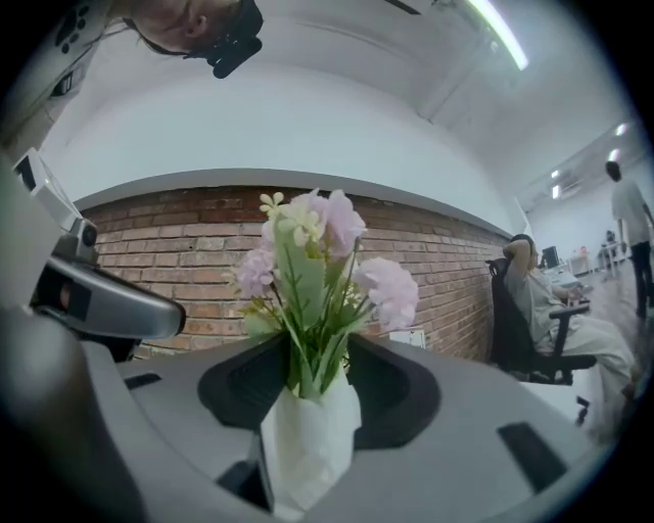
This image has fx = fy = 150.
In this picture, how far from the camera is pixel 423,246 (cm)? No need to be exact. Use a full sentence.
From the lens, pixel 423,246 is about 75 centimetres away.
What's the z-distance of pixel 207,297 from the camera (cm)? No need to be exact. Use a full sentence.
From the viewpoint of this photo, pixel 207,297 is 44 centimetres away.
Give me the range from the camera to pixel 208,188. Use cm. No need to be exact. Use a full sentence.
Relative to the camera, pixel 208,188 sits at a depth of 53 centimetres.
